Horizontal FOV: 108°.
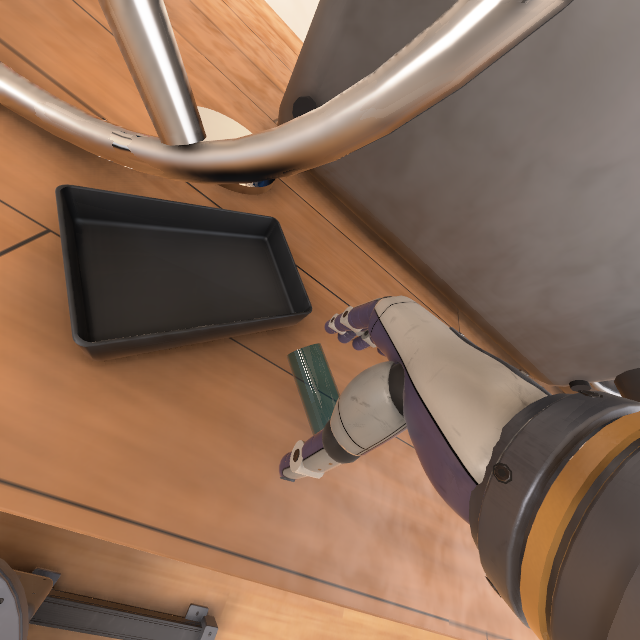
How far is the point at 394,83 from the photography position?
0.360 ft

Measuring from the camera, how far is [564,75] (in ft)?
0.756

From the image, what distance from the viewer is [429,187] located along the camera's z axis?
0.335 meters

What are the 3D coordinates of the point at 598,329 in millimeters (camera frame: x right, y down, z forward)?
(500, 17, 415)

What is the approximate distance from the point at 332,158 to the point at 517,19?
0.089 m

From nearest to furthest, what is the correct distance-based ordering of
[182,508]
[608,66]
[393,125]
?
[393,125]
[182,508]
[608,66]

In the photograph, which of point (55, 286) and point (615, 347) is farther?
point (615, 347)

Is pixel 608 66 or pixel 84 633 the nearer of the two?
pixel 608 66

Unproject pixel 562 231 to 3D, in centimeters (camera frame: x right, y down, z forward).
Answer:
(34.1, -12.4, 32.5)

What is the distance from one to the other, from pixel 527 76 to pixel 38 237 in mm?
463

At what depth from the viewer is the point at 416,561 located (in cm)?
22.3

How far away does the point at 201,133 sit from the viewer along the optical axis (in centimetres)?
16.7

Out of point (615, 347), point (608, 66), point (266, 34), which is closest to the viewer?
point (608, 66)

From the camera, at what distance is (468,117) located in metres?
0.272

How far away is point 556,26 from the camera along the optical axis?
0.213 m

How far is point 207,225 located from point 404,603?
0.390 metres

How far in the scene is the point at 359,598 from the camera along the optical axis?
0.603ft

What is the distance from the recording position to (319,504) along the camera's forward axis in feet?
0.643

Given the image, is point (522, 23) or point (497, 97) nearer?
point (522, 23)

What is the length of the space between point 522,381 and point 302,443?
0.368 ft

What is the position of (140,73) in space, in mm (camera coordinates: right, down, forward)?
(-105, -145, 136)

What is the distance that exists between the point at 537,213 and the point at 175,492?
501 mm

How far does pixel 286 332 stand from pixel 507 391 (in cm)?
20.2
